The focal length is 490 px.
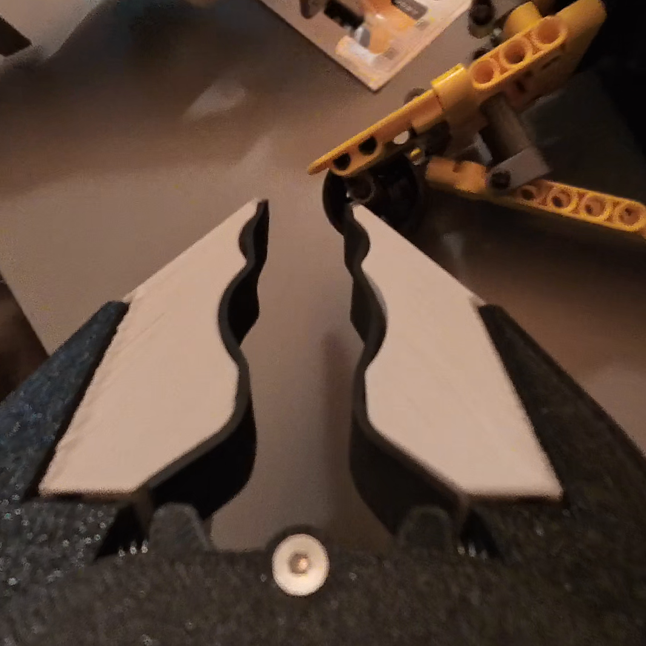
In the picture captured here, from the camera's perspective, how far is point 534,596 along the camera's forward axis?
5.5cm

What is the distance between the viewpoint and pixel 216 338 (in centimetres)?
8.7

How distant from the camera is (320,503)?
0.558 ft

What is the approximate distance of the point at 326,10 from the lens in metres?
0.172

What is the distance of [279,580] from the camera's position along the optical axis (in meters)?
0.055

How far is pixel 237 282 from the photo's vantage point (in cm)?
10.0

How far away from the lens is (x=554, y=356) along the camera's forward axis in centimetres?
15.8

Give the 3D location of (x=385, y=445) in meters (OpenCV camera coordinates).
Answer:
(0.009, 0.017, 0.073)

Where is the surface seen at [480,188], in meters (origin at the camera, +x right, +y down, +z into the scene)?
(0.045, -0.039, 0.135)

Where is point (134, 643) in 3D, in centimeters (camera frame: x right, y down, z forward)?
(-1.8, 2.9, 5.1)

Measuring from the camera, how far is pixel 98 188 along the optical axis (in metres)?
0.219

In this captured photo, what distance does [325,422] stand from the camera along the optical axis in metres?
0.174
